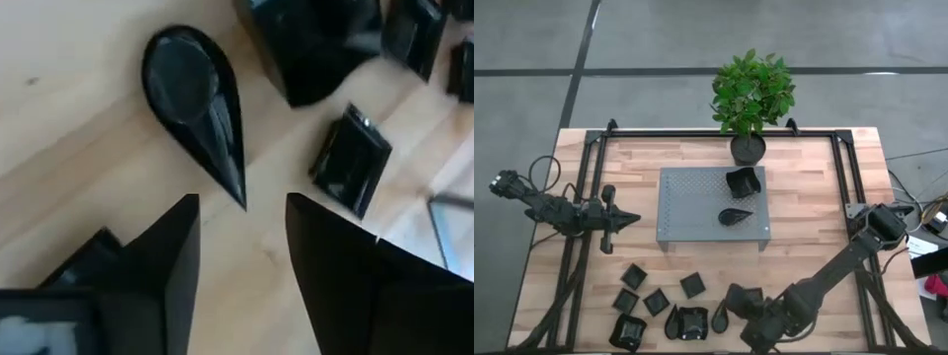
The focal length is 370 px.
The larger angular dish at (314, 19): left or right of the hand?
right

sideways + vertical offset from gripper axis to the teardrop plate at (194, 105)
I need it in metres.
left: 0.022 meters, up: 0.014 meters

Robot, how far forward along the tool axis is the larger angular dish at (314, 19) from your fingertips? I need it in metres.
0.129 meters

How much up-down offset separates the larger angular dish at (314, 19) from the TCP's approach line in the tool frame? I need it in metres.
up: 0.054 meters

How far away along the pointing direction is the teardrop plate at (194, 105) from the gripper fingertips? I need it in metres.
0.083 meters

